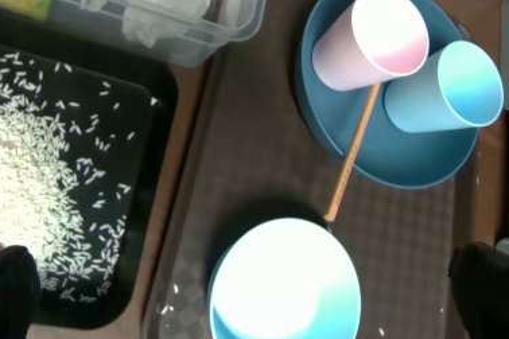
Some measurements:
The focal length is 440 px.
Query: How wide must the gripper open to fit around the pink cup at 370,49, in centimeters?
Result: I'd estimate 7.0 centimeters.
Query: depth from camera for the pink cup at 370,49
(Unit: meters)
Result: Looks like 0.355 meters.
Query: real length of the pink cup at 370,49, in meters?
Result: Around 0.098 meters, longest side.
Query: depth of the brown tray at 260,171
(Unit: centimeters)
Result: I'd say 37.8 centimeters.
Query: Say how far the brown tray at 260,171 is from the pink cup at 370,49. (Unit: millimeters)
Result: Roughly 137 millimeters in a straight line.
